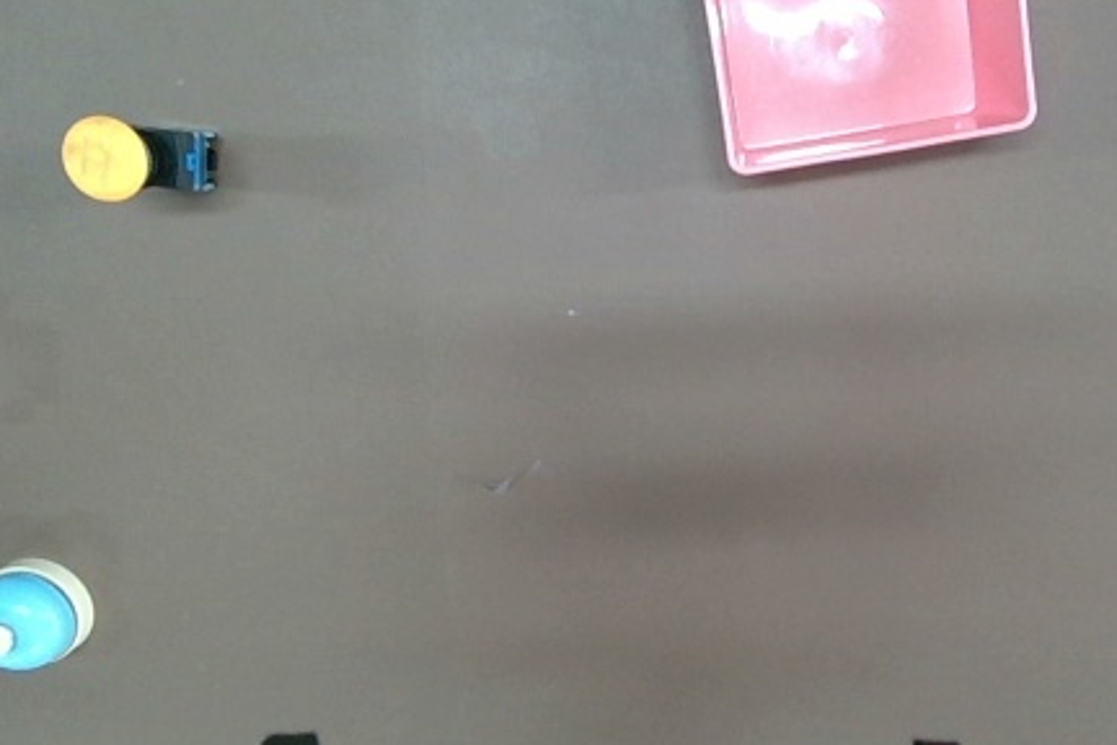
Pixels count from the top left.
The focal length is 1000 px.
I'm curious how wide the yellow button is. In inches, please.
1.5 inches.
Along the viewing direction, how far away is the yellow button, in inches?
18.0 inches.
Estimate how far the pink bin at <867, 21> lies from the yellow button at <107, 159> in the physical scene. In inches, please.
14.7 inches.
